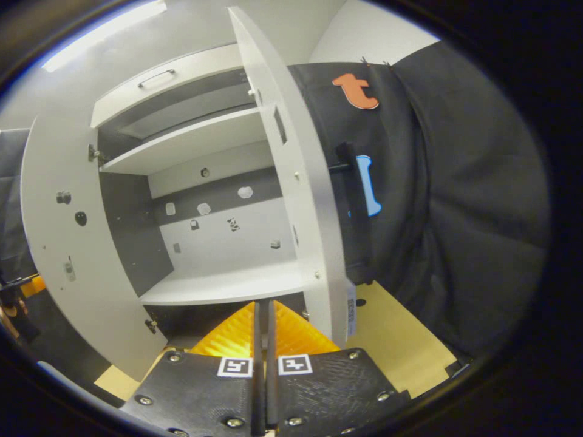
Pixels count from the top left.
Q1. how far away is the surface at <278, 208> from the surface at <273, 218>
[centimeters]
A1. That's roughly 3.8 cm.

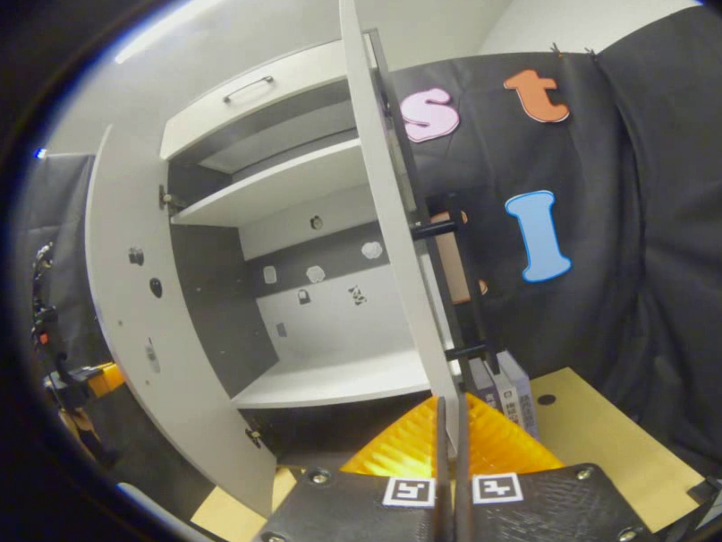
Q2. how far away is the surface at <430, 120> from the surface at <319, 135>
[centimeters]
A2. That's roughly 29.4 cm.

